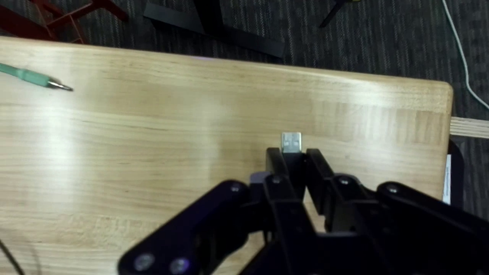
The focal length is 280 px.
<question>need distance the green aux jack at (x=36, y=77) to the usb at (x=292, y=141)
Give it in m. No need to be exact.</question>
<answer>around 0.19 m</answer>
